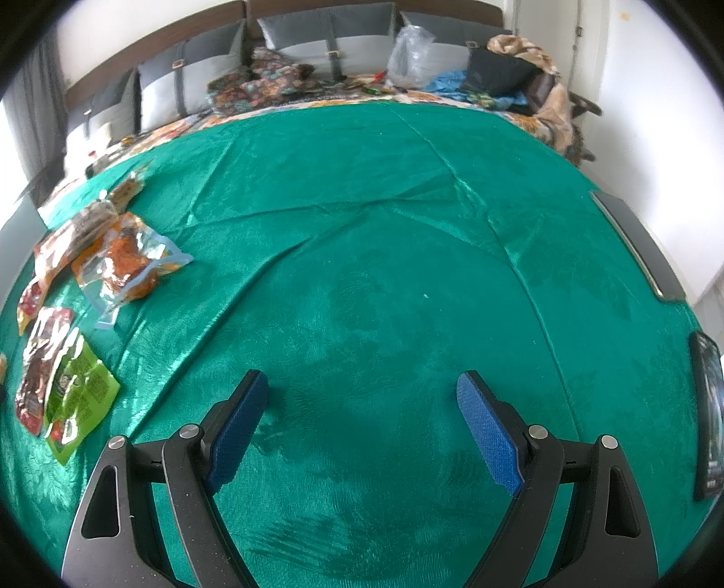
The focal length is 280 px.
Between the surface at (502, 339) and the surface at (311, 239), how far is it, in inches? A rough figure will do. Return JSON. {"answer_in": 5}
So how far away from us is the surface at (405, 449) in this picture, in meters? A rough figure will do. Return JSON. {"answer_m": 0.10}
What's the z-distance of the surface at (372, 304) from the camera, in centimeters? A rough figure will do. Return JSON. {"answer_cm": 15}
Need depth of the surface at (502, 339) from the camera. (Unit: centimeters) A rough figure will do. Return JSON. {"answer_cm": 13}
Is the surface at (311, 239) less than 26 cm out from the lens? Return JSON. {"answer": true}
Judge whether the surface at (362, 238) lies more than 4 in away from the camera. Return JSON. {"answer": true}
